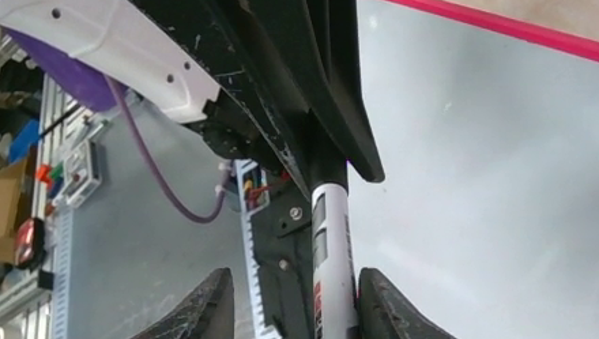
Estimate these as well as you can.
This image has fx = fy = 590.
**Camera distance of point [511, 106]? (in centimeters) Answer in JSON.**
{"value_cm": 29.0}

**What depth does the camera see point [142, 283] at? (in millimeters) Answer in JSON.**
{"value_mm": 747}

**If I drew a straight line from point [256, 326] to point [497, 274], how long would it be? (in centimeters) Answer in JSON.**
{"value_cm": 31.7}

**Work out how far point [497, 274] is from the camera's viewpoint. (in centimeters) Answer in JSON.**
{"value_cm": 33.6}

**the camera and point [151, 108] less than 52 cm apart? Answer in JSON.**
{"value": false}

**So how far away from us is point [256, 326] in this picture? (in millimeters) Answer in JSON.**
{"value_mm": 592}

